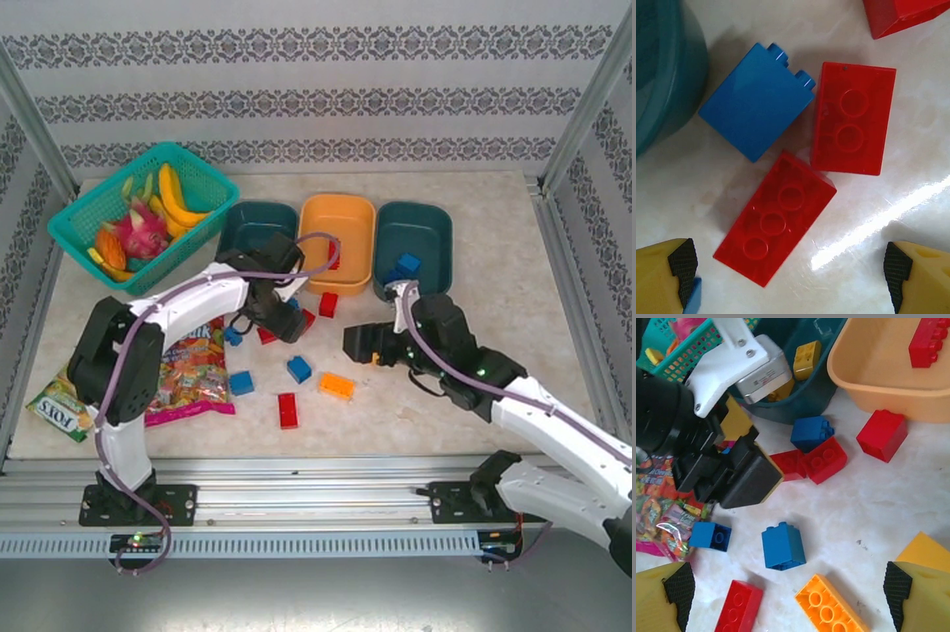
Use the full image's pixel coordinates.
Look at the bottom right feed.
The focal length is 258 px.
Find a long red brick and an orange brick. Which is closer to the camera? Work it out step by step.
Long red brick: at (929, 340), depth ≈ 26.4 cm
Orange brick: at (831, 613), depth ≈ 22.7 cm
Depths: 22.7 < 26.4
Closer to the camera: orange brick
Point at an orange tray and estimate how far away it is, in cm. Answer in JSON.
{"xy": [893, 399], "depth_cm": 23.9}
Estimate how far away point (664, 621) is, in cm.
7.3
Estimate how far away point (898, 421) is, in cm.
25.0
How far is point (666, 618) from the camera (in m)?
0.074
